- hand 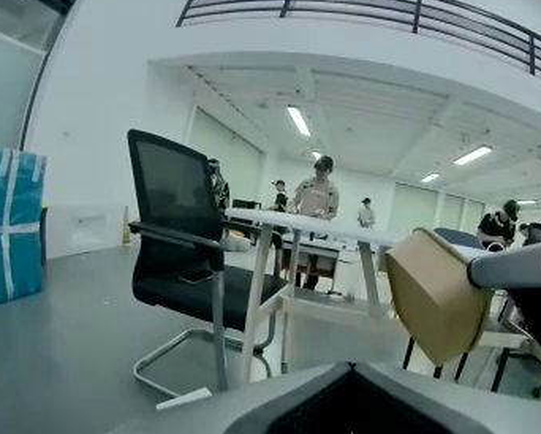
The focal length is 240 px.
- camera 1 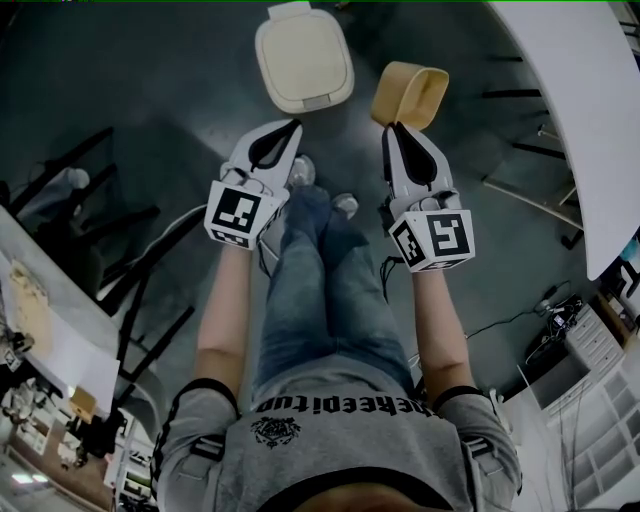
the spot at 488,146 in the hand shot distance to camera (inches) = 99.9
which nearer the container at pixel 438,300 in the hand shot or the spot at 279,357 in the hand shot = container at pixel 438,300 in the hand shot
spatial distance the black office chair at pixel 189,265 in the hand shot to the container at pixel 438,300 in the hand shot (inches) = 41.3
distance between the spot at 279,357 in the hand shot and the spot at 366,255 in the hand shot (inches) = 31.1
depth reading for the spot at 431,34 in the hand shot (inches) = 76.9
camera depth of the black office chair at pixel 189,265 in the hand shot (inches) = 41.9
